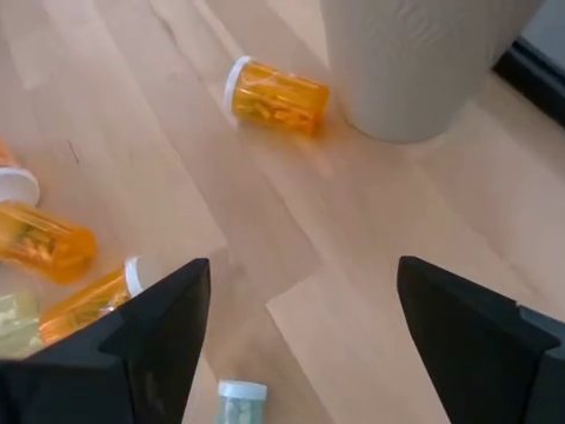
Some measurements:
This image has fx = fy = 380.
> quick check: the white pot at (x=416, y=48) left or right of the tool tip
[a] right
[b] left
[a] right
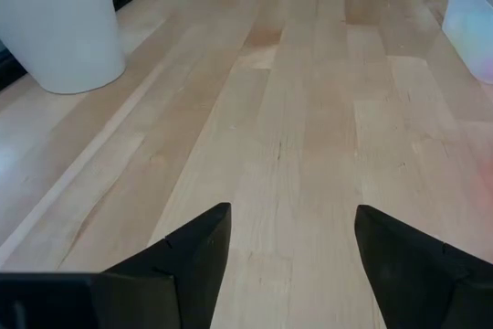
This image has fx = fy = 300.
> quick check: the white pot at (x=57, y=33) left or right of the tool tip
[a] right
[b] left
[b] left
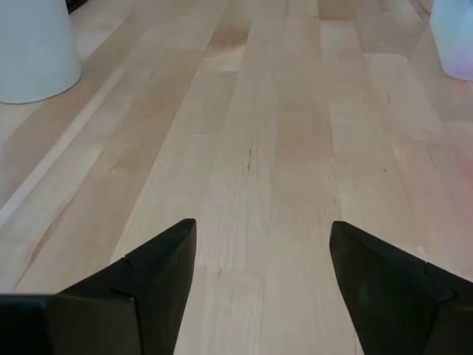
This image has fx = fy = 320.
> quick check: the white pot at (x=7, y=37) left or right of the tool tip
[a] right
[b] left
[b] left
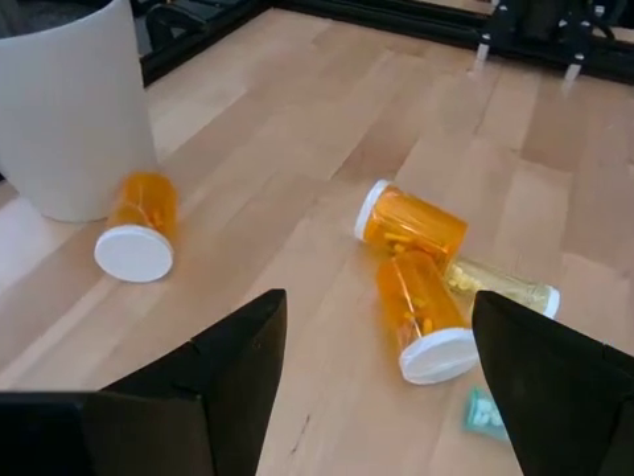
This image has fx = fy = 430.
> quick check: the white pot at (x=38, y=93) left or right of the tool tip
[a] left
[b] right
[a] left
